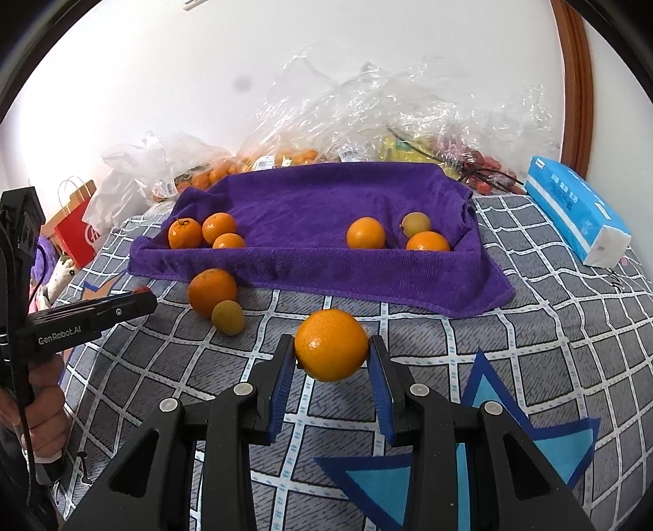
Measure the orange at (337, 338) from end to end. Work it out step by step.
Actual span ≈ 3.2 cm
Edge pixels: (305, 371), (356, 320)
Apparent span = √((356 - 305)² + (371 - 320)²) = 72 px
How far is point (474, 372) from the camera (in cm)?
12.3
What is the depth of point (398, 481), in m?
0.086
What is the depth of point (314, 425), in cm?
11.7
